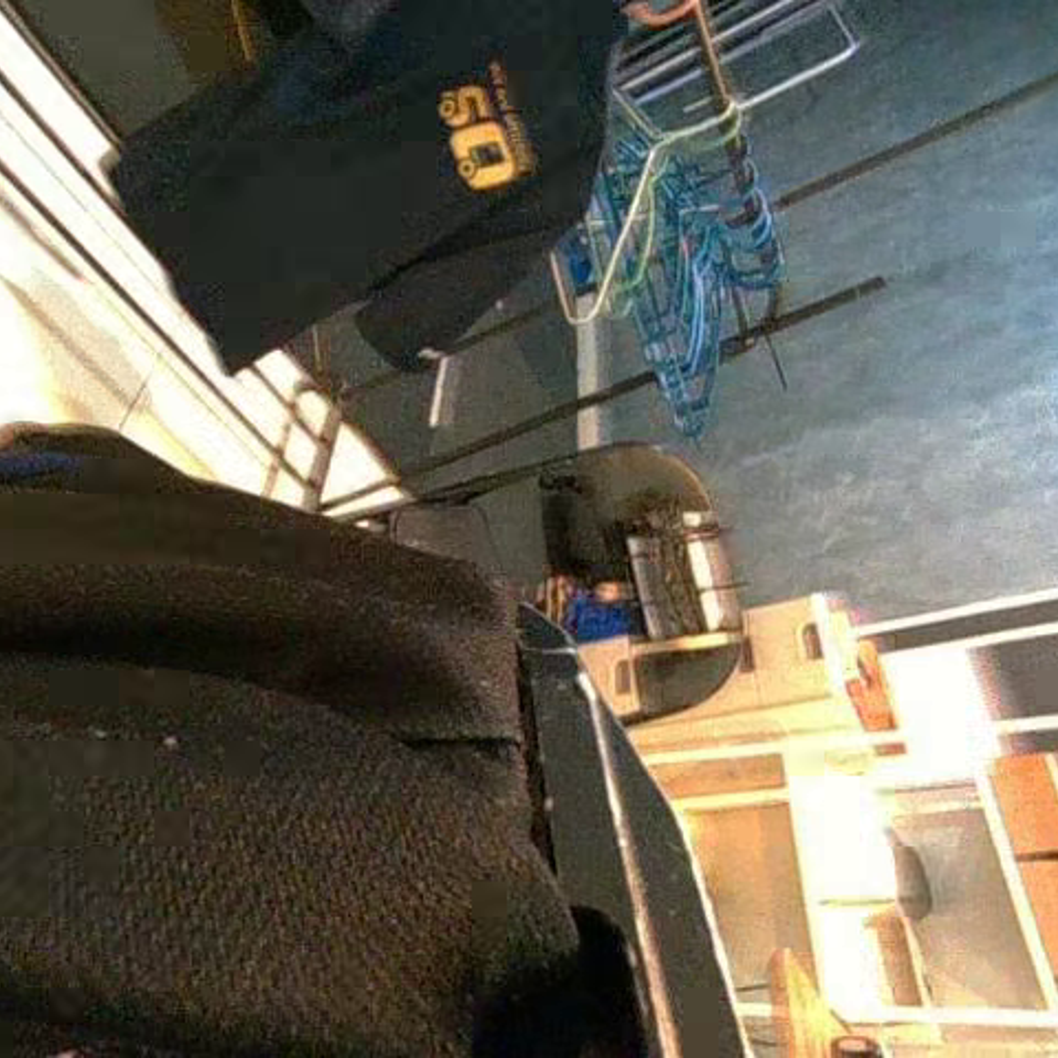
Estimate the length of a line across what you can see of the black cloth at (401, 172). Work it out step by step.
Real size ≈ 52.3 cm
Opposite edges: (183, 302), (606, 52)
Size in the image = √((606 - 183)² + (302 - 52)²) = 491 px
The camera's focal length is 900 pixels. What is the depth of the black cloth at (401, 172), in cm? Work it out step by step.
Distance = focal length × real size / size in the image = 900 × 52.3 / 491 = 95.9 cm
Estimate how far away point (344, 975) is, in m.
0.058
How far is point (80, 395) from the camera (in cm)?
115.9
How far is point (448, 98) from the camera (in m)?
0.887
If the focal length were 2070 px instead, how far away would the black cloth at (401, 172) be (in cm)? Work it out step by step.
Distance = focal length × real size / size in the image = 2070 × 52.3 / 491 = 220.5 cm
